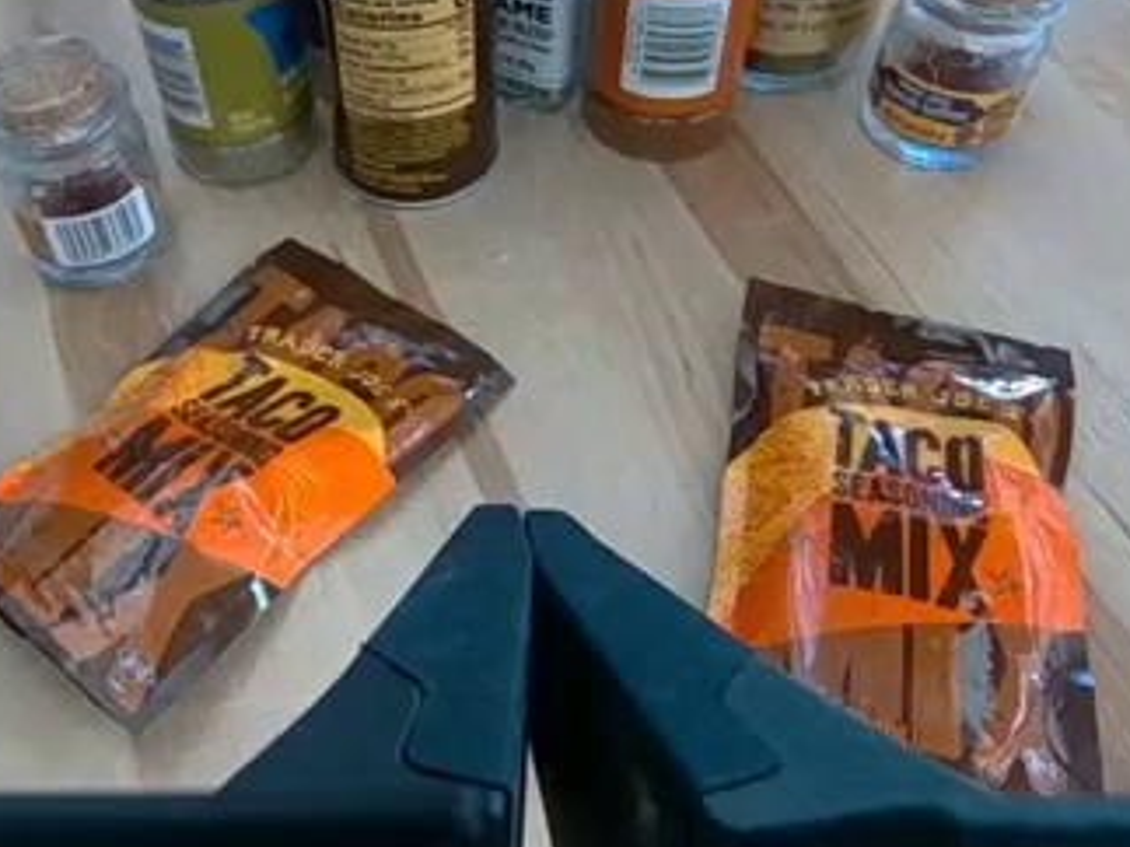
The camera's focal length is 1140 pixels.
- Compute the depth of the packet seen at <211, 484> in camera coordinates.
- Close to 25.3cm.
- How long is the packet seen at <211, 484> physically?
- Roughly 12.3cm at its longest.
